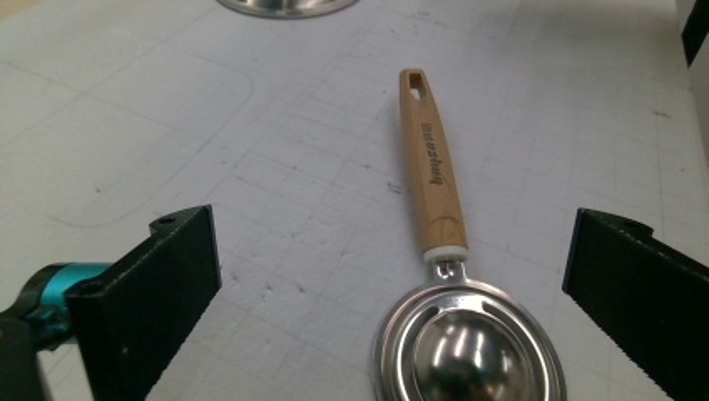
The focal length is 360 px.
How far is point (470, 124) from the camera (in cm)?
23.1
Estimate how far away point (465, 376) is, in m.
0.134
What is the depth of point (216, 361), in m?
0.142
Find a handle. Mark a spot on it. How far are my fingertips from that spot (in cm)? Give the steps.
Where the fingertips would meet: at (385, 224), depth ≈ 11.4 cm
Handle: at (437, 204), depth ≈ 16.7 cm
Forward = object depth - fingertip depth = 16.7 - 11.4 = 5.3 cm
Right of the fingertips ≈ 2.8 cm
Down from the fingertips ≈ -0.6 cm
Distance = sqrt(forward^2 + right^2 + down^2) = sqrt(5.3^2 + 2.8^2 + (-0.6)^2) = 6.0 cm
